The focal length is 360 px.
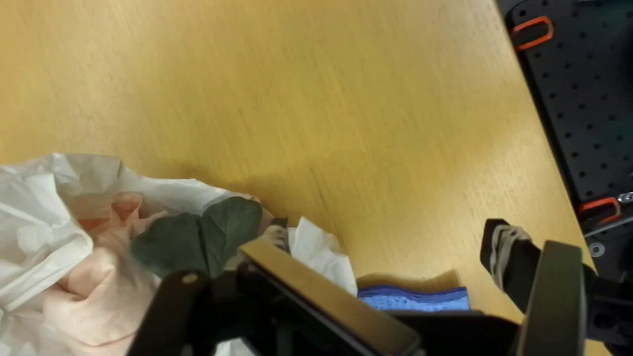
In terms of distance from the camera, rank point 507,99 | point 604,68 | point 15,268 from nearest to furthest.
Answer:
point 15,268
point 507,99
point 604,68

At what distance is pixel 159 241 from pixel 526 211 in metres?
0.317

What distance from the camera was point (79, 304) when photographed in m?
0.253

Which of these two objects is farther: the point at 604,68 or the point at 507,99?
the point at 604,68

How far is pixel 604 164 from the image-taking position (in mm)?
428

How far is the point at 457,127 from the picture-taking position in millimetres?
322

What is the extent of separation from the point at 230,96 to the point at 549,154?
29.0 cm

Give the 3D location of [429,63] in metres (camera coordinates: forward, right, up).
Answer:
(0.318, 0.098, 0.102)

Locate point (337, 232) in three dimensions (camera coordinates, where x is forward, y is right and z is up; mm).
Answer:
(345, 18, -50)

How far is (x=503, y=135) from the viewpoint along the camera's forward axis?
0.318 meters

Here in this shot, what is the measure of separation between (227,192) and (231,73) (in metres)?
0.111

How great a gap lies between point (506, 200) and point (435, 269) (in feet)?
0.293

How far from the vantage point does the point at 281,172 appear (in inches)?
13.56

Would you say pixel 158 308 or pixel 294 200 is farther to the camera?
pixel 294 200

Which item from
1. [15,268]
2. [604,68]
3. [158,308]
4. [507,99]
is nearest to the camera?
[158,308]

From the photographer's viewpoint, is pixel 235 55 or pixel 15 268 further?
pixel 235 55

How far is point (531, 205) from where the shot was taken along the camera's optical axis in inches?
12.72

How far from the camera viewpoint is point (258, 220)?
0.312 meters

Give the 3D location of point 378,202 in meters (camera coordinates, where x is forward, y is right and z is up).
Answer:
(0.338, 0.056, -0.021)

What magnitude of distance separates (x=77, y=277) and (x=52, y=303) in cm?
2.4

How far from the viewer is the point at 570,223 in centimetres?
32.1

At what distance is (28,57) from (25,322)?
0.255 metres

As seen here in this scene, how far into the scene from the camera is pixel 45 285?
0.266 m
